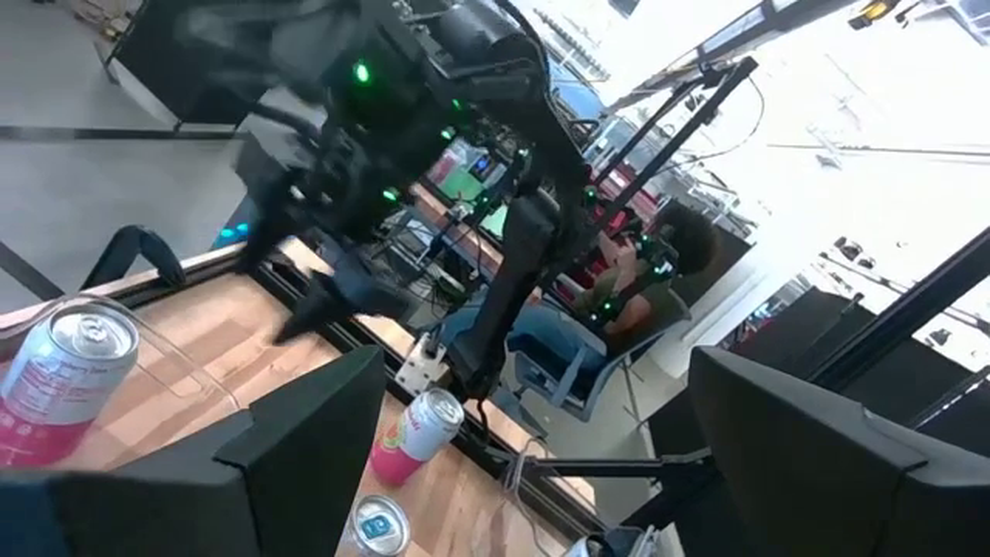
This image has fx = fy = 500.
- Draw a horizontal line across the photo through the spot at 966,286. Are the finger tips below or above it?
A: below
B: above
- A: below
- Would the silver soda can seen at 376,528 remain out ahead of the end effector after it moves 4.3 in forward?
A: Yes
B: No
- A: Yes
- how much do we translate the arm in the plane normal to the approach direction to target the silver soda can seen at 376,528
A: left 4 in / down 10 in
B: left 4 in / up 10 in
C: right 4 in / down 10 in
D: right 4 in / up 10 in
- A: left 4 in / down 10 in
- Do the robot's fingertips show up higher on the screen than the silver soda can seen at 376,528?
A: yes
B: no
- A: yes
